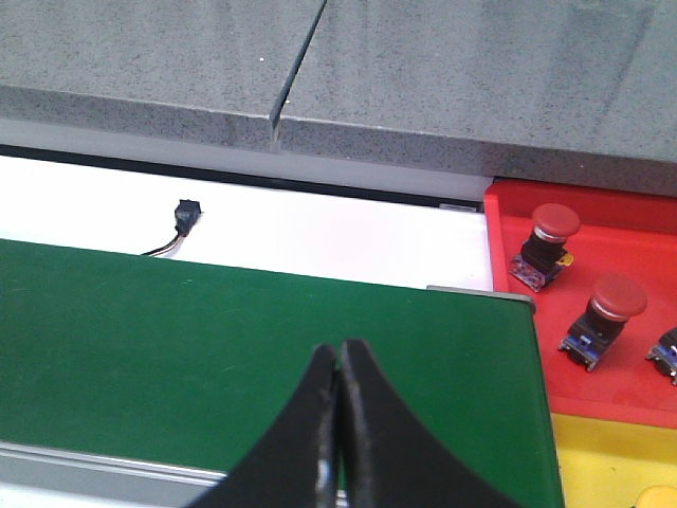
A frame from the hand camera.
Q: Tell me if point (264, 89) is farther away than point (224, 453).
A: Yep.
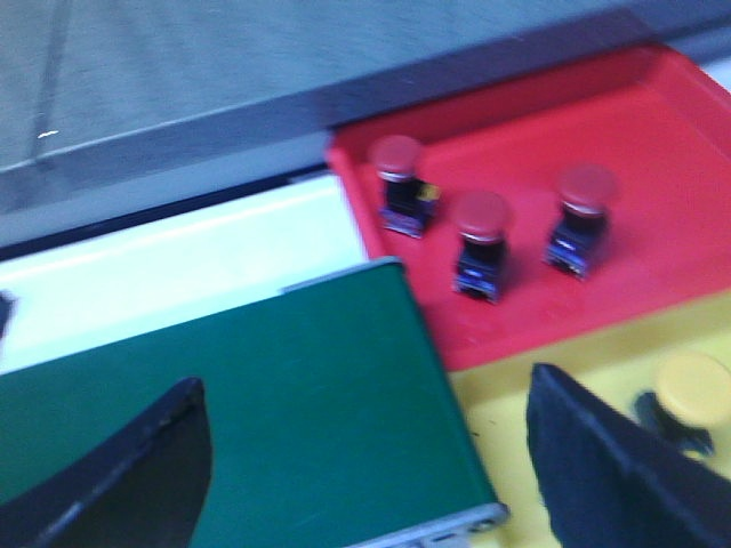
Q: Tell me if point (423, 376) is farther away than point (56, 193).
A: Nope.
